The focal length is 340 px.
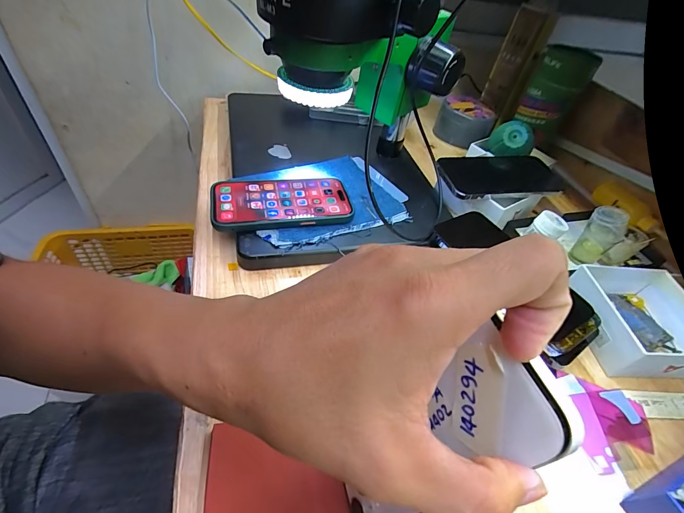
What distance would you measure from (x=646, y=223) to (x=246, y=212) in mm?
488

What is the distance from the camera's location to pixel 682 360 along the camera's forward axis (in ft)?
0.946

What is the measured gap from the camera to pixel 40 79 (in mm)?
553

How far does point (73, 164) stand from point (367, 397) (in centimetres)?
82.4

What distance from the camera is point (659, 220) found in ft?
1.378

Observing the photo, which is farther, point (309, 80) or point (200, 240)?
point (200, 240)

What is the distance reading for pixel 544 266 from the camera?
0.350 ft

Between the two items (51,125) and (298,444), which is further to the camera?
(51,125)

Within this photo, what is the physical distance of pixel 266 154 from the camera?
448 mm

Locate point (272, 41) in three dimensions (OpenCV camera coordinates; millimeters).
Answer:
(-55, -171, 268)

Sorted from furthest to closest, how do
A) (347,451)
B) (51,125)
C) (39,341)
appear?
(51,125) → (39,341) → (347,451)

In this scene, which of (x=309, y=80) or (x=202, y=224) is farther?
(x=202, y=224)

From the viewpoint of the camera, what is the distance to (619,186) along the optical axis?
456 mm

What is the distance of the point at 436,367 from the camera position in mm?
106

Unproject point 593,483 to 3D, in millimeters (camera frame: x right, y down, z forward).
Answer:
(185, 167, 247)

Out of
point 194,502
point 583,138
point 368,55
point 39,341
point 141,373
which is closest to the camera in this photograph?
point 141,373

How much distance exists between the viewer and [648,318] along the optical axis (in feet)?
1.161

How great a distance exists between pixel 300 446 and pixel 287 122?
0.499m

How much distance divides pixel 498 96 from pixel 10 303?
2.221ft

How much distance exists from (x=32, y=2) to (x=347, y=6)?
53.9cm

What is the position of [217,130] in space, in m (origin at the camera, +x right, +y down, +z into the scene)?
(-0.186, -0.189, 0.504)

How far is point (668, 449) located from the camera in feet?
0.897

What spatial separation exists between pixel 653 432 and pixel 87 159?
36.34 inches
